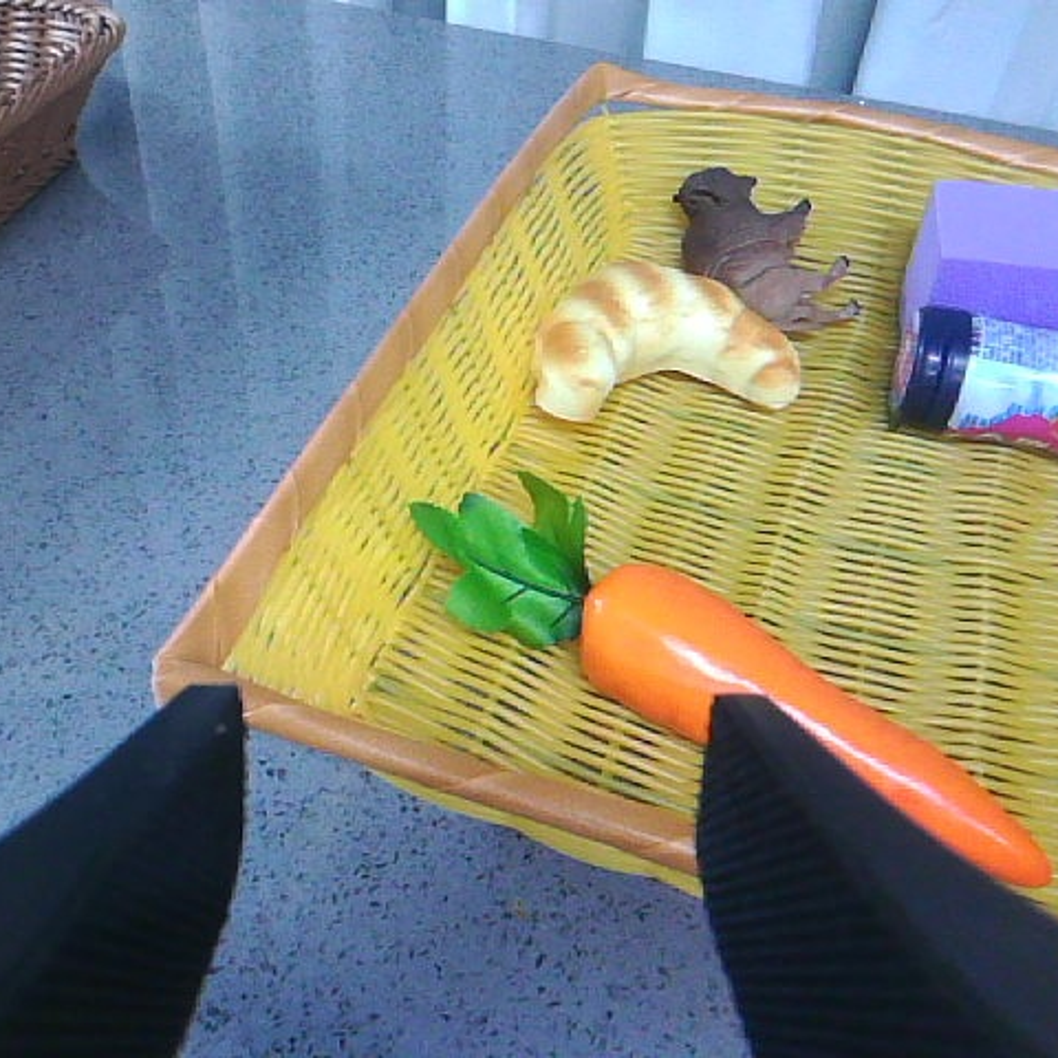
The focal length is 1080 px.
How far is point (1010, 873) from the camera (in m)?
0.287
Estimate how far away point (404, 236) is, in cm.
53.3
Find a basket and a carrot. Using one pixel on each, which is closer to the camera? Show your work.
Basket: at (995, 594), depth ≈ 37.2 cm
Carrot: at (666, 644), depth ≈ 30.8 cm
Comparison: 30.8 < 37.2
Closer: carrot
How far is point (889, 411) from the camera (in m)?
0.438
